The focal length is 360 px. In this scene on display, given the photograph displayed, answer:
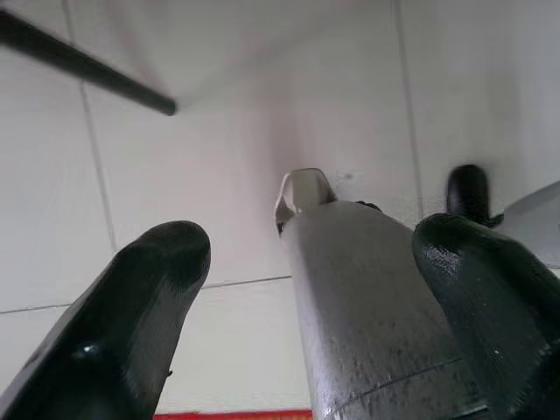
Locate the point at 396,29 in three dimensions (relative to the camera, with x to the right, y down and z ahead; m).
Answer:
(0.184, -0.290, 0.580)

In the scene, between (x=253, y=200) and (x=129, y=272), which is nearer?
(x=129, y=272)

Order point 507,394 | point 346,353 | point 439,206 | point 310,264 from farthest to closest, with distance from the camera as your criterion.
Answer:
1. point 439,206
2. point 310,264
3. point 346,353
4. point 507,394

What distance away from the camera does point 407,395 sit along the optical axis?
8.5 centimetres

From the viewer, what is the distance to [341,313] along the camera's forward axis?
11.3 centimetres

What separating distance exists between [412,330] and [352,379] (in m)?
0.022

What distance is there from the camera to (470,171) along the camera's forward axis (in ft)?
1.913

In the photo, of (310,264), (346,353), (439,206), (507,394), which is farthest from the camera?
(439,206)

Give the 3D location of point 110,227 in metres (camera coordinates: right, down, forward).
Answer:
(-0.317, 0.037, 0.650)

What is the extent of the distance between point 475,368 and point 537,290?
23 mm

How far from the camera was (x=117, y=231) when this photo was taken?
649 millimetres

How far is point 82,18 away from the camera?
0.600 metres

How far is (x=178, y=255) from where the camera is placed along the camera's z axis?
8.3 centimetres

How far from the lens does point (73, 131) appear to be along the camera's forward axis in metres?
0.640

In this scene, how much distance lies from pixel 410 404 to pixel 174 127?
0.610 metres

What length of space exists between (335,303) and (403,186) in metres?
0.522

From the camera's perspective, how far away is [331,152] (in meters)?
0.607

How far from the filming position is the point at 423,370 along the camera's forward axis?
87 millimetres

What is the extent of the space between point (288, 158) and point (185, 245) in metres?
0.534

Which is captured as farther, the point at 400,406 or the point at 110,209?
the point at 110,209

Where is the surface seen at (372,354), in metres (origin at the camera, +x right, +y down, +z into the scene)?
(0.024, 0.041, 0.099)

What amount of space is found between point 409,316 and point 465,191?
0.546 metres
